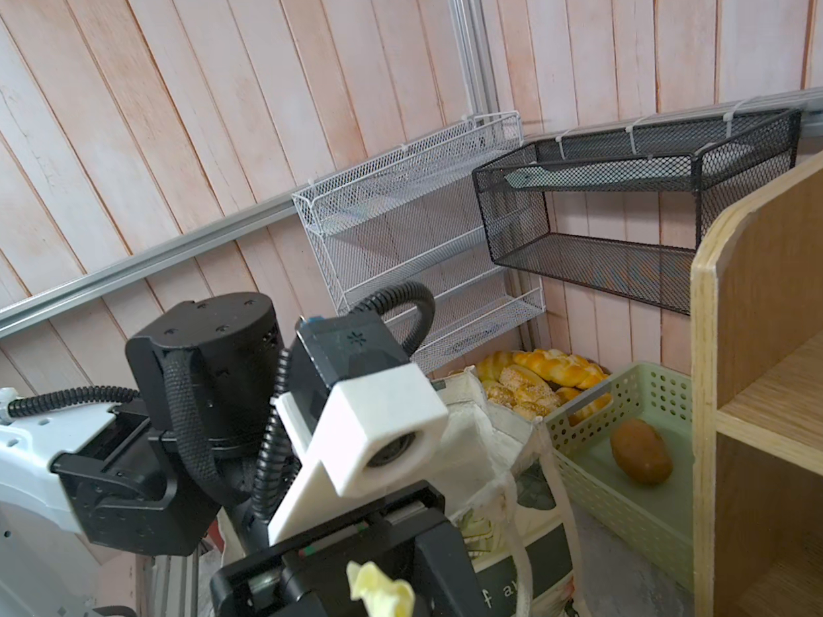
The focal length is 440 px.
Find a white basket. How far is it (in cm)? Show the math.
Pixel: (356, 216)
Edges: (400, 147), (481, 344)
Size in the image = √((481 - 400)² + (344 - 147)²) = 213 px
Actual size ≈ 31.5 cm
Depth = focal length × actual size / size in the image = 440 × 31.5 / 213 = 65.1 cm
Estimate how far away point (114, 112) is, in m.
0.58
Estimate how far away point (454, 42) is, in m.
0.71
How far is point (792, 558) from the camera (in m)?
0.28
